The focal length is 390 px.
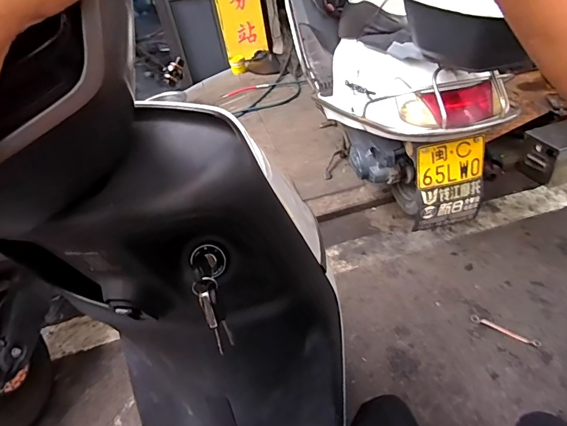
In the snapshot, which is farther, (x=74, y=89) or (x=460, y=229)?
(x=460, y=229)

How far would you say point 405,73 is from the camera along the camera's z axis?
3.425ft

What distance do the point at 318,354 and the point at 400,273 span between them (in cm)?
79.6

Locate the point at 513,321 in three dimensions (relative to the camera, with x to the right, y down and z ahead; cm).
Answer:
(67.6, 31.7, 109.7)

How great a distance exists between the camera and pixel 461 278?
4.109 ft

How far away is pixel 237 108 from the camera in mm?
2384

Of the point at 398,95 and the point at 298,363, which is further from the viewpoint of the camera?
the point at 398,95

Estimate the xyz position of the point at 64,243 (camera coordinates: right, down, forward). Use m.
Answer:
(-0.186, 0.026, 0.346)

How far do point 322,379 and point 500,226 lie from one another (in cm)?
110.8

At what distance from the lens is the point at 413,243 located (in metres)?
1.424

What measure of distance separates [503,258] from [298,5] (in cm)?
149.9

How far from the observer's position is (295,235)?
421 mm

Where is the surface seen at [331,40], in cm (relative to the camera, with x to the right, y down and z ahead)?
(22.9, -81.7, 182.8)

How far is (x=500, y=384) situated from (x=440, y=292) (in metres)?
0.314

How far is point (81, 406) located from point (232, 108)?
1.730 m

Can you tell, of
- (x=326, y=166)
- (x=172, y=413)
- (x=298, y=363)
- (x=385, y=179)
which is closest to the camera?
(x=298, y=363)

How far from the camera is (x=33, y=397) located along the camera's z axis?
107.4cm

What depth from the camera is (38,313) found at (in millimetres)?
1123

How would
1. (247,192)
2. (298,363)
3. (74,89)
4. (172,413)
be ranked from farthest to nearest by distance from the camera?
(172,413) > (298,363) > (247,192) > (74,89)

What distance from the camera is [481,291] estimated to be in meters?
1.197

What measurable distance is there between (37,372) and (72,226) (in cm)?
101.9

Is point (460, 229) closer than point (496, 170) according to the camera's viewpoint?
No

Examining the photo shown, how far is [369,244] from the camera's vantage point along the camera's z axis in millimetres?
1460
